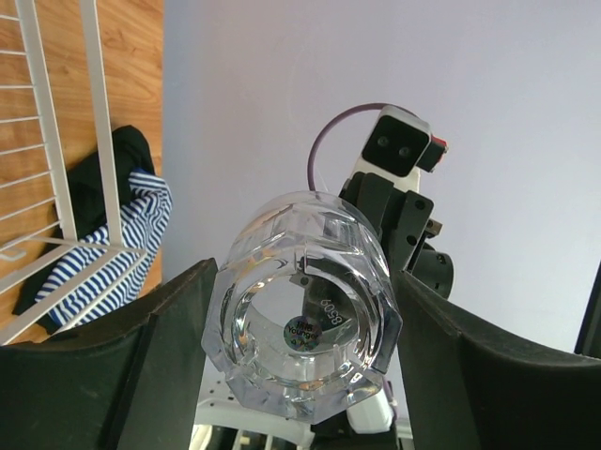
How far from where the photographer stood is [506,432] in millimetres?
65

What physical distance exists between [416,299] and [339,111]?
2.209 feet

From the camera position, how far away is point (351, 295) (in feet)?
0.390

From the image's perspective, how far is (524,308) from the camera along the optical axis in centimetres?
80.6

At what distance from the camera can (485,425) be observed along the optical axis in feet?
0.230

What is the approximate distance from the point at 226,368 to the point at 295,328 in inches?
1.05

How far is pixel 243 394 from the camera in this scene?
0.408ft

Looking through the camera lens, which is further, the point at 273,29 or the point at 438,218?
the point at 438,218

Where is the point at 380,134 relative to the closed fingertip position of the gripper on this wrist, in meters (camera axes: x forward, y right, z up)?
(0.128, 0.057, 0.090)

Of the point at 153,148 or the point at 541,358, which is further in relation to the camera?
the point at 153,148

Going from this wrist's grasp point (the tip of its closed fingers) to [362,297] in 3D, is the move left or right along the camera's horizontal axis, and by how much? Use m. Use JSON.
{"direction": "right", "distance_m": 0.019}

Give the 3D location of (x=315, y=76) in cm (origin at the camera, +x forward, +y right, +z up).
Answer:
(72.3, 1.9, 30.1)

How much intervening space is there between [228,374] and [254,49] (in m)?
0.722

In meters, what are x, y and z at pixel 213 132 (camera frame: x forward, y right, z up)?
(0.759, -0.192, 0.198)

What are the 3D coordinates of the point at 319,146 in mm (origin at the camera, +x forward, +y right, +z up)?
(754, 28, 168)

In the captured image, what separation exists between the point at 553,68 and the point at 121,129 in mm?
765

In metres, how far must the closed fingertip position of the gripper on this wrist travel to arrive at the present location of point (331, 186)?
0.633

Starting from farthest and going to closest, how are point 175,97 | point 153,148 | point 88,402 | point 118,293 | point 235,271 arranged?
point 175,97 → point 153,148 → point 118,293 → point 235,271 → point 88,402

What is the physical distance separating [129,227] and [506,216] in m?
0.708

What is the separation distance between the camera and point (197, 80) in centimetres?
73.5

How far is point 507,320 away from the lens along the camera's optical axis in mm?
815

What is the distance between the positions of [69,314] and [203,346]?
0.409m

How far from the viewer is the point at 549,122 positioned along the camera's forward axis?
708 mm

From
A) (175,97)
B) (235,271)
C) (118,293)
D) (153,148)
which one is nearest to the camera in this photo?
(235,271)

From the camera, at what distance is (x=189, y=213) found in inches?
31.61

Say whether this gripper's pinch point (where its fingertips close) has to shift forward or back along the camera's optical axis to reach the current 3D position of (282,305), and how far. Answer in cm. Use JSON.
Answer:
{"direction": "back", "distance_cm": 2.6}
